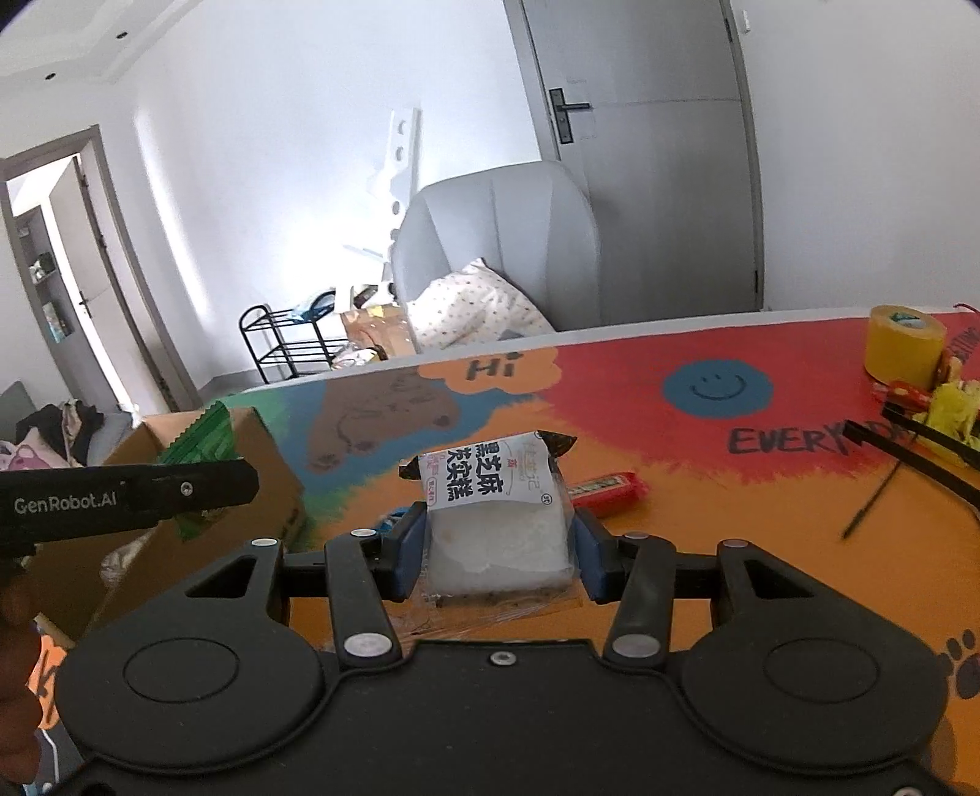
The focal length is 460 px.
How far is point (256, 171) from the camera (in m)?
1.782
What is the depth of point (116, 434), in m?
1.210
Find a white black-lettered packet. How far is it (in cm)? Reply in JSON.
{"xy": [497, 526], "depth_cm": 12.6}
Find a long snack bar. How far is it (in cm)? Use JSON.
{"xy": [607, 487], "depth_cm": 25.6}
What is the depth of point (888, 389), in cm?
26.8
